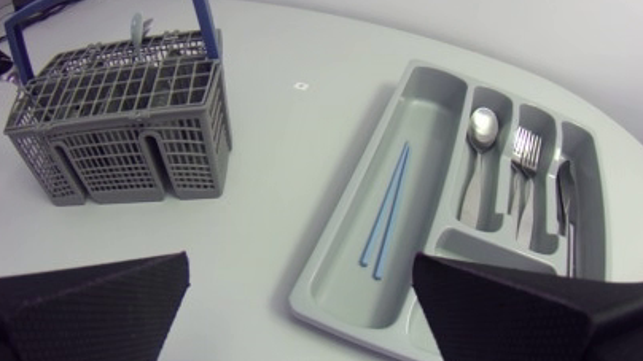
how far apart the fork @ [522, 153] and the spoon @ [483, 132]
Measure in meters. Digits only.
0.060
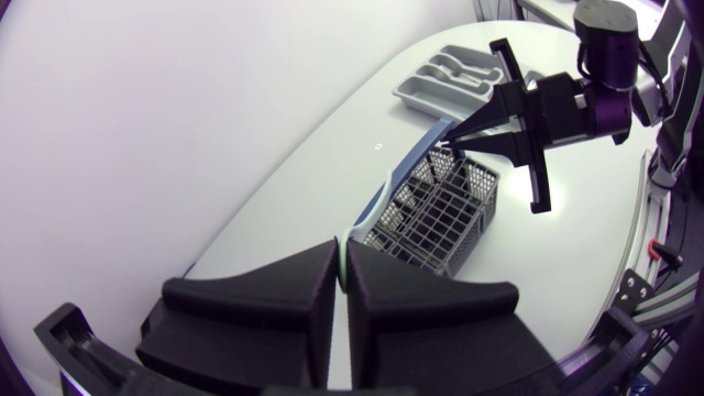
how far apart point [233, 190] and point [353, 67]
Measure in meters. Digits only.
0.569
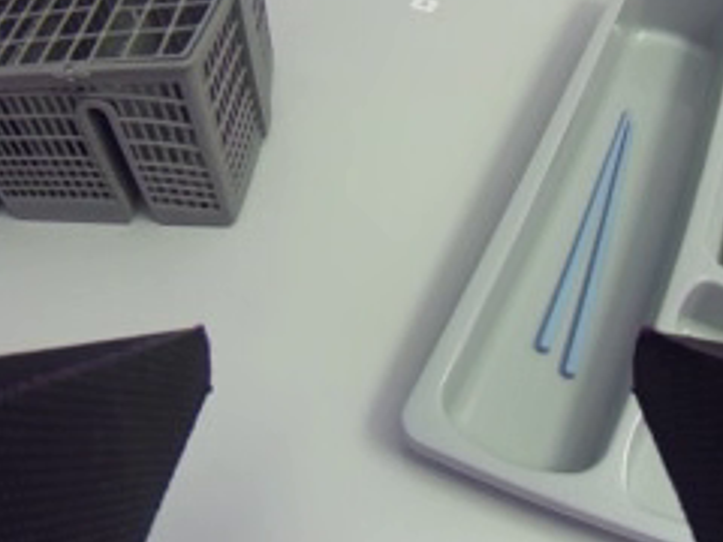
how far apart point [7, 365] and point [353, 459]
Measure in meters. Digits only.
0.245
